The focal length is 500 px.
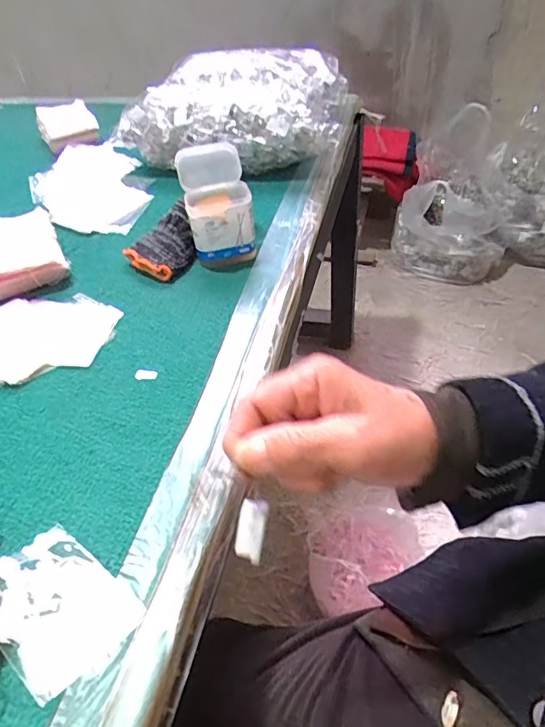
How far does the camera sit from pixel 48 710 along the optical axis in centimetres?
25.8

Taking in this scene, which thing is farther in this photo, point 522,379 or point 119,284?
point 119,284

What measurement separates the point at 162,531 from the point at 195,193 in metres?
0.336

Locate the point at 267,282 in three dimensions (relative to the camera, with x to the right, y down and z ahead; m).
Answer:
(-0.005, -0.081, 0.503)

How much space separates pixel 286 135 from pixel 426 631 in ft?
1.805

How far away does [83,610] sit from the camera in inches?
11.35

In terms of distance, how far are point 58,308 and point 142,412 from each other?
17.0 centimetres

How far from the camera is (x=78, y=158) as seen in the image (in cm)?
75.1

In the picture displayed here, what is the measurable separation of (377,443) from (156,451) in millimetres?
187

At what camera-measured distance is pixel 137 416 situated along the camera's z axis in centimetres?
39.3

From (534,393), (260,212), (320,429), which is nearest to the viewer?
(320,429)

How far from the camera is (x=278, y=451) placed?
0.245 m

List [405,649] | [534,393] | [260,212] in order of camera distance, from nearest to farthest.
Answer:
[534,393]
[405,649]
[260,212]

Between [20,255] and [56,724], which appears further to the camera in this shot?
[20,255]

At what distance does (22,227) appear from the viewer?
541 millimetres

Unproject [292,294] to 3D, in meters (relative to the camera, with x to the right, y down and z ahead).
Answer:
(0.019, -0.067, 0.493)

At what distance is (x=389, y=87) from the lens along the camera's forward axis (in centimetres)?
153.9

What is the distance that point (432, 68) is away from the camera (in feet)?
4.328

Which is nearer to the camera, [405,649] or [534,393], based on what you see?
[534,393]

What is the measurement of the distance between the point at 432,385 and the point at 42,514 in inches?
38.45

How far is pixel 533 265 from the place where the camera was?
4.739ft

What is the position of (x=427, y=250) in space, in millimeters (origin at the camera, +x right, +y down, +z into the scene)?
(435, -316, 1413)

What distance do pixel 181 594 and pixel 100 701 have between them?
0.063m
